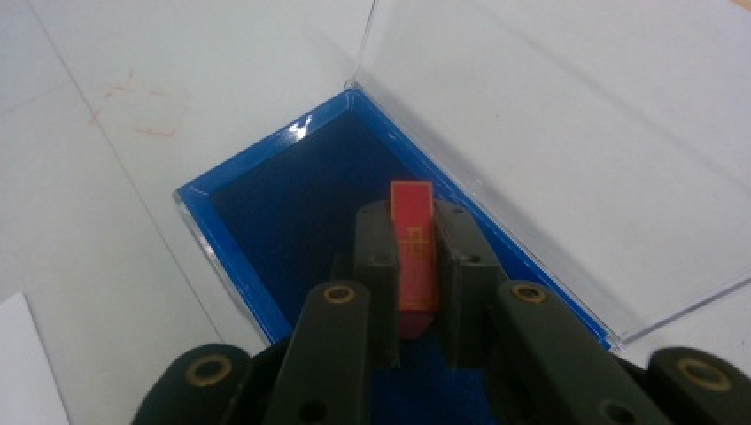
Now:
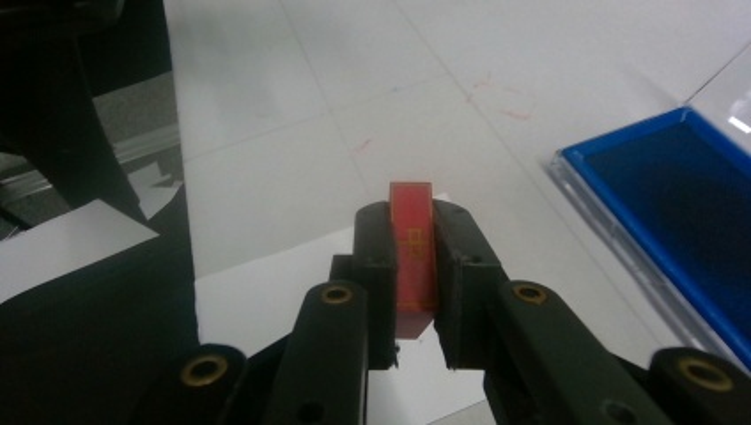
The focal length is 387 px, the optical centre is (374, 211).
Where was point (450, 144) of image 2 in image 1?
[52, 200]
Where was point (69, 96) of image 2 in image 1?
out of view
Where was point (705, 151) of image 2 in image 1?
[373, 150]
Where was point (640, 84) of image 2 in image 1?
[329, 53]
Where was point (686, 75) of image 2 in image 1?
[385, 32]
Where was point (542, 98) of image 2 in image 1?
[199, 97]
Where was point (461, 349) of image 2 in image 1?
on the gripper
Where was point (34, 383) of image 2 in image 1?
out of view
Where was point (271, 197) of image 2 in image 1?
out of view
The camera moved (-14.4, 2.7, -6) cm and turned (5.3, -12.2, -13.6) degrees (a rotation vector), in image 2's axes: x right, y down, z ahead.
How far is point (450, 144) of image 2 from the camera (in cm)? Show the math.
In image 1: (52, 200)
Lens distortion: small
Without the rotation = (52, 200) rotated by (-5.3, 12.2, 13.6) degrees = (178, 178)
Disparity in x = 178 − 450 = -272 px
Pixels from centre = 178 − 374 = -196 px
Depth = (focal length × move right − pixels from centre × move ahead) / disparity = (387 × (-14.4) − (-196) × (-6)) / (-272) = (-5572.8 − 1176) / (-272) = -6748.8 / (-272) = 24.8 cm
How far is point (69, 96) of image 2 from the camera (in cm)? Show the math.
In image 1: out of view, so can't triangulate
Depth by eye ≈ 33.1 cm
